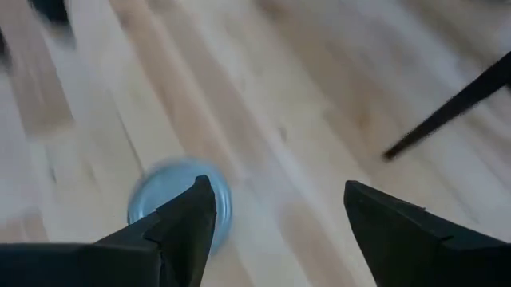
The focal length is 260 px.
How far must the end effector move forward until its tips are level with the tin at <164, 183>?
~120 millimeters
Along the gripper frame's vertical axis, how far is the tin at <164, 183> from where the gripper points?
64 millimeters down
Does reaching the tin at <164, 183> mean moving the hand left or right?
left
